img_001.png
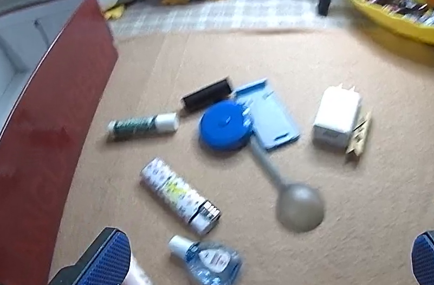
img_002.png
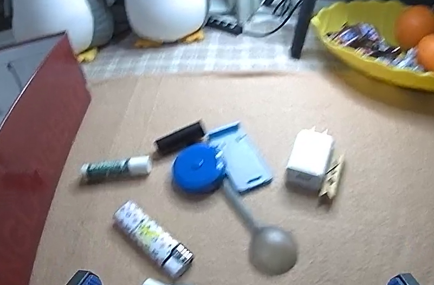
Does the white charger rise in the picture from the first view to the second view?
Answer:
no
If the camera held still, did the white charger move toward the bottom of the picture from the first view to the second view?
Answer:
yes
